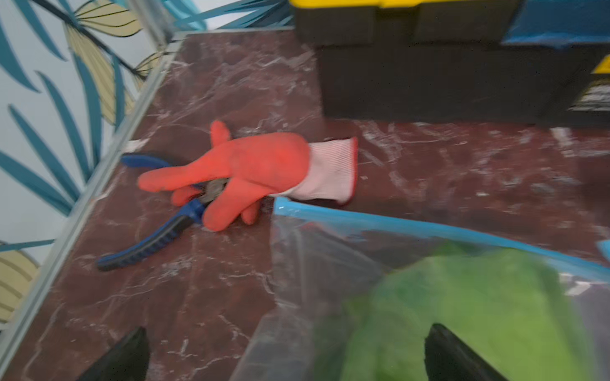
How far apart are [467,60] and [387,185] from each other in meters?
0.113

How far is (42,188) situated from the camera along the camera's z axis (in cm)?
32.0

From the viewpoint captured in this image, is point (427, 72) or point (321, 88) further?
point (321, 88)

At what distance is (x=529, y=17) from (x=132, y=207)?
0.365 metres

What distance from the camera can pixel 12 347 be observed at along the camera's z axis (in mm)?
241

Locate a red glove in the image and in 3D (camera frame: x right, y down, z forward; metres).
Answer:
(247, 171), at (-0.054, -0.016, 0.252)

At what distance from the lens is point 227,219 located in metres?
0.254

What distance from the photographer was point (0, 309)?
0.947ft

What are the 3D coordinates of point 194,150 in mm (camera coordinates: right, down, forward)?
(-130, -43, 317)

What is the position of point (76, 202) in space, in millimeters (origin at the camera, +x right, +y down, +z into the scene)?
(-314, 16, 364)

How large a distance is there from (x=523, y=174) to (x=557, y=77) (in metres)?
0.077

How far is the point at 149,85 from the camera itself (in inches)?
16.41

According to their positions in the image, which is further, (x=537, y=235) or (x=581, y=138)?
(x=581, y=138)

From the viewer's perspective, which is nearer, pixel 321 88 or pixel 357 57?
pixel 357 57

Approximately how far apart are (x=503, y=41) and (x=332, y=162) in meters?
0.153

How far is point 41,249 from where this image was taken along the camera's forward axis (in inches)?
12.79

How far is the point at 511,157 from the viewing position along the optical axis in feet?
0.885

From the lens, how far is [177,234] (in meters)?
0.263
